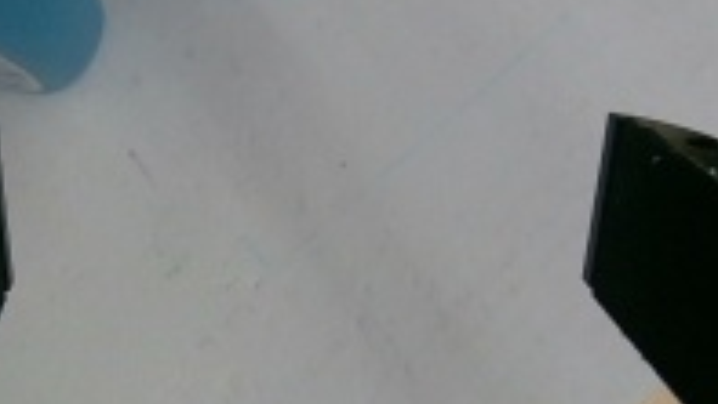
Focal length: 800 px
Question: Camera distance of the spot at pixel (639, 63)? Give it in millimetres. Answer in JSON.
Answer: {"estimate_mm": 318}

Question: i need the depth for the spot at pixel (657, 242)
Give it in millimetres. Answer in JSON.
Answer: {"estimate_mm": 97}

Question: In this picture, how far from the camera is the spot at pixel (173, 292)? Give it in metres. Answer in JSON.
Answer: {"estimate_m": 0.282}

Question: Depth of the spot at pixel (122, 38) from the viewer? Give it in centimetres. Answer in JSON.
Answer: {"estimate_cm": 27.9}

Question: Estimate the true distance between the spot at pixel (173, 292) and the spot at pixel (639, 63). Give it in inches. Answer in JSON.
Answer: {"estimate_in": 7.7}

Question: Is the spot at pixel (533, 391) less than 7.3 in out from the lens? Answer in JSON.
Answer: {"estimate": false}

